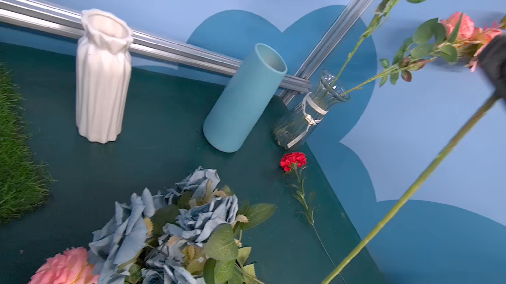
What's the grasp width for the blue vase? ~0.083 m
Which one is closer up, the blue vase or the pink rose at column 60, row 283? the pink rose
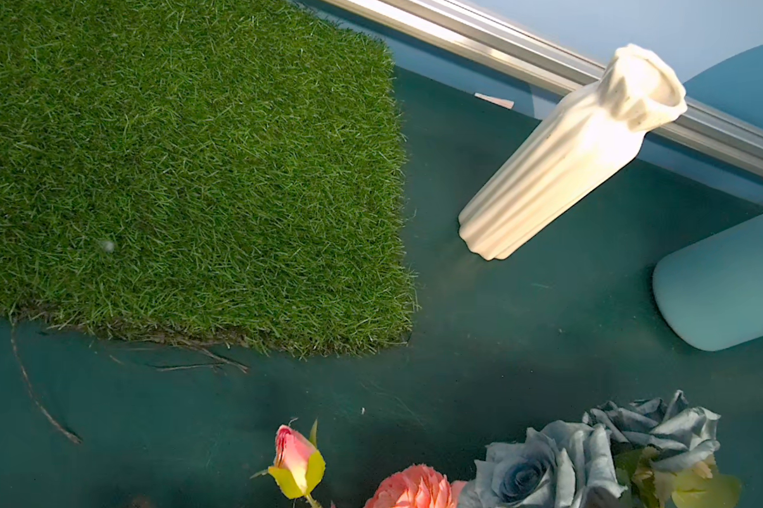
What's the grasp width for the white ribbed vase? ~0.052 m
